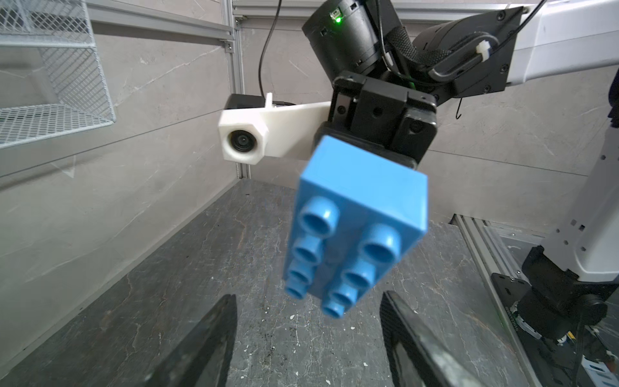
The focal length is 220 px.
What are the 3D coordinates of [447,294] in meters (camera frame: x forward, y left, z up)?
(0.438, -0.281, -0.207)

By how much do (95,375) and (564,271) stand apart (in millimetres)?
663

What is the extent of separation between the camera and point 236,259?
1.574ft

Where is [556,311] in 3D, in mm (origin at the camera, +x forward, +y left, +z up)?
(331, -380, -182)

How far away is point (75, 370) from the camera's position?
301 mm

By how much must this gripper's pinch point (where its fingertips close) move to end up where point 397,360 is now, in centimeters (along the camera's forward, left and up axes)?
(-1.7, -3.2, -0.9)

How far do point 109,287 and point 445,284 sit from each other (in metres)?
0.67

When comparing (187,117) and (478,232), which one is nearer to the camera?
(187,117)

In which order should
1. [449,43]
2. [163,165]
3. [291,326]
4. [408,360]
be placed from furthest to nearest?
[163,165] → [291,326] → [449,43] → [408,360]

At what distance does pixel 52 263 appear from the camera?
1.139ft

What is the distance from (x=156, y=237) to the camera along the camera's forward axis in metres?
0.52

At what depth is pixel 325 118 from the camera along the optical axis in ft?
0.51

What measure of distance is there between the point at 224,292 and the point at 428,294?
1.322 feet

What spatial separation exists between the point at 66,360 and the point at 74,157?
11.14 inches

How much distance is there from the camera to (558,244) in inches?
12.20

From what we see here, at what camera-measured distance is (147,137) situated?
467 millimetres

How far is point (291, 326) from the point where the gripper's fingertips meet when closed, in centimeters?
32.4

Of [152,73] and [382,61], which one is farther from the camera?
[152,73]

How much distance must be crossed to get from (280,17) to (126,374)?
2.471 ft

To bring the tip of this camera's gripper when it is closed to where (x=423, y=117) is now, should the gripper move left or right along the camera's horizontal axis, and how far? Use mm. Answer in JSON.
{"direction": "right", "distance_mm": 61}

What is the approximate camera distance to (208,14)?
556 millimetres

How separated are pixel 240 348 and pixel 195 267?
7.67 inches

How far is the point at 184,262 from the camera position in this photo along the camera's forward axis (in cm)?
46.5

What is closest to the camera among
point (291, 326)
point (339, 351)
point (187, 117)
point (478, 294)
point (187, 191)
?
point (339, 351)

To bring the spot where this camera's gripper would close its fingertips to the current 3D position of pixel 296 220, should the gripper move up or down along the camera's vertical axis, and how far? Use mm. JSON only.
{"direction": "up", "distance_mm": 41}

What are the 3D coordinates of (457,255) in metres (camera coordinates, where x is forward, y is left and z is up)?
(0.534, -0.367, -0.162)

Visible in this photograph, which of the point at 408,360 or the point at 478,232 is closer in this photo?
the point at 408,360
